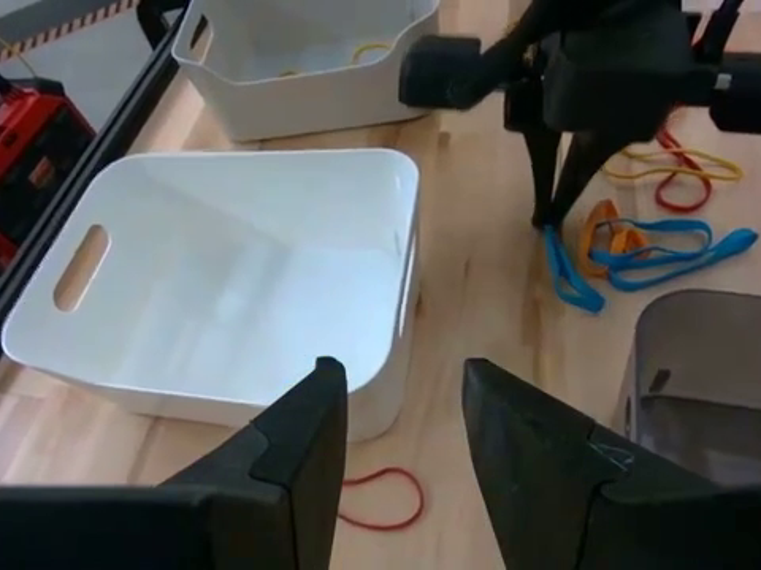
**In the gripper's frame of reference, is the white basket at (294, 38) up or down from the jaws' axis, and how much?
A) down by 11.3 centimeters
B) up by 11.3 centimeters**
B)

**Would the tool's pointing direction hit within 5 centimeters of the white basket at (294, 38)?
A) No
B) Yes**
A)

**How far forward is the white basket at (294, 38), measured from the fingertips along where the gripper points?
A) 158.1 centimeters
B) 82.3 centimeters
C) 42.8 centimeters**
C)

